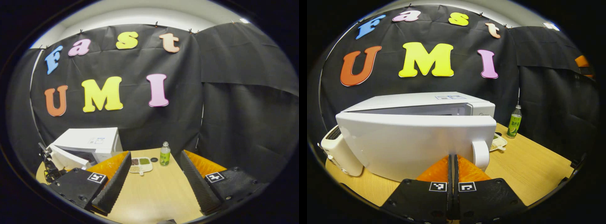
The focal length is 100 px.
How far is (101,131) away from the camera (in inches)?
23.49

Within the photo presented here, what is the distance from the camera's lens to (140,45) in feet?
2.278

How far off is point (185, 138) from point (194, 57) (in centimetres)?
93.0

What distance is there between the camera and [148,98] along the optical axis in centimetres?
80.9

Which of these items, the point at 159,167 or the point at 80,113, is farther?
the point at 80,113

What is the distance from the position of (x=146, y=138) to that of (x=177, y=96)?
1.688 feet

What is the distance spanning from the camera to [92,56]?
63.5cm

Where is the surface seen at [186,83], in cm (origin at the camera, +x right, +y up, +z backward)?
(33.8, 29.2, -82.6)

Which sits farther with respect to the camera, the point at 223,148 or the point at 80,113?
the point at 80,113

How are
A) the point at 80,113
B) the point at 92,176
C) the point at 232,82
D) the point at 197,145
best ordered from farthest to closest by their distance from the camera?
the point at 197,145 → the point at 80,113 → the point at 232,82 → the point at 92,176

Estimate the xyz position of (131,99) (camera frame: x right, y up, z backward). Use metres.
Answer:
(-0.148, 0.116, -0.793)

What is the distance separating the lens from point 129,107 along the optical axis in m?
0.803

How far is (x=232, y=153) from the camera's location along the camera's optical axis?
0.519 meters

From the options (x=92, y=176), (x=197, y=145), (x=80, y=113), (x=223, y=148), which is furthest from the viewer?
(x=197, y=145)

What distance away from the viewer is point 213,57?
2.017 feet

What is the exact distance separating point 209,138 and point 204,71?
0.724 metres

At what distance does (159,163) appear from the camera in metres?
0.589

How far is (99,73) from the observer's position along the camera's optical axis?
2.297ft

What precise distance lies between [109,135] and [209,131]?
842 mm

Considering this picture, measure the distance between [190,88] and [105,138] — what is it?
2.702ft

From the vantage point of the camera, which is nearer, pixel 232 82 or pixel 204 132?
pixel 232 82

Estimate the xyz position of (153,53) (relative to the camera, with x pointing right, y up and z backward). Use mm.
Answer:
(32, 573, -729)

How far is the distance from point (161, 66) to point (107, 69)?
1.515ft
